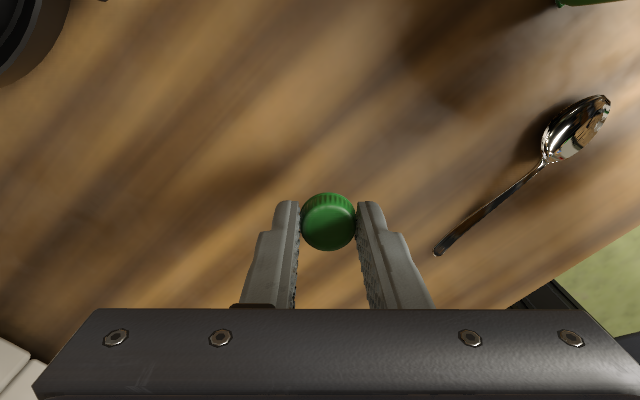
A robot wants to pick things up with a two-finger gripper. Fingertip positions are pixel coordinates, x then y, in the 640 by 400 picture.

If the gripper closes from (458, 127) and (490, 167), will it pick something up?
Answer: No

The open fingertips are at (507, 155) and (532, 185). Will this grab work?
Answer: Yes

